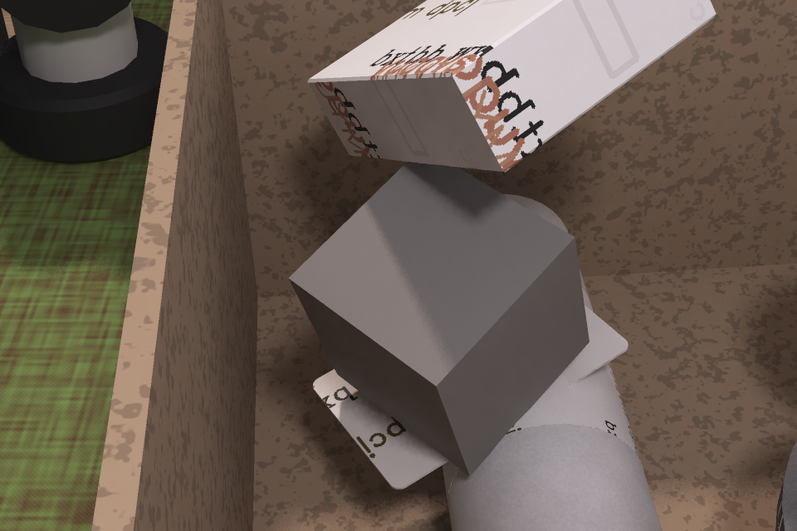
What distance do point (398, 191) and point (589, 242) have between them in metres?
0.16

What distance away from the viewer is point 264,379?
1.451ft

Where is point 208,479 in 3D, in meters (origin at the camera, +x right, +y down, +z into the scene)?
(-0.044, 0.050, 0.277)

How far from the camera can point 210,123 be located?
333 millimetres

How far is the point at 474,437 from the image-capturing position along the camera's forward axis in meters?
0.33

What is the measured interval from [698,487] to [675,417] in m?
0.03

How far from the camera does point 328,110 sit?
358mm

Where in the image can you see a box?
(492, 75)

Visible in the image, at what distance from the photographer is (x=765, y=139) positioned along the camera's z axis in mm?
450

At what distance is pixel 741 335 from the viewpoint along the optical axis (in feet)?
1.50

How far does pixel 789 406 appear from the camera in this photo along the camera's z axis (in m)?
0.43

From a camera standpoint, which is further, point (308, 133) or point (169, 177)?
point (308, 133)

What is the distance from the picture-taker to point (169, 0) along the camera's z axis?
697 mm

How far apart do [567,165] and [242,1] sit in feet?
0.45

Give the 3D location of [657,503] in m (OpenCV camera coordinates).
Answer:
(0.086, 0.079, 0.393)

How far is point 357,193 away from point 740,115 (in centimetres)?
14.7

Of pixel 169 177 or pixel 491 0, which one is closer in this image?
pixel 169 177

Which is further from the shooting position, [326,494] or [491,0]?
[326,494]
